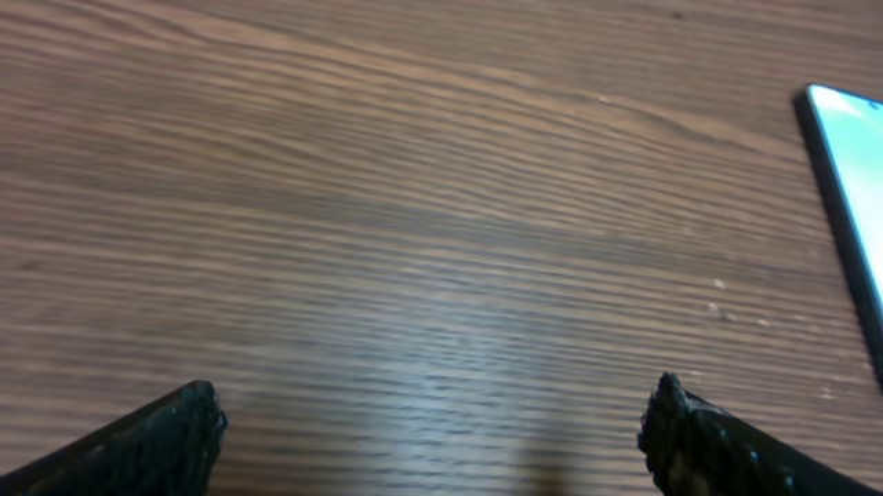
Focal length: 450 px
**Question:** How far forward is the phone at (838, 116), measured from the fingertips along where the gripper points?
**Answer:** 5.9 inches ahead.

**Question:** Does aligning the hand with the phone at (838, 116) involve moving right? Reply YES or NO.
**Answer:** YES.

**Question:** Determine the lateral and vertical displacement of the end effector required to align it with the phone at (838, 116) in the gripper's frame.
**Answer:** It's 7.5 inches to the right and 1.4 inches up in the gripper's frame.

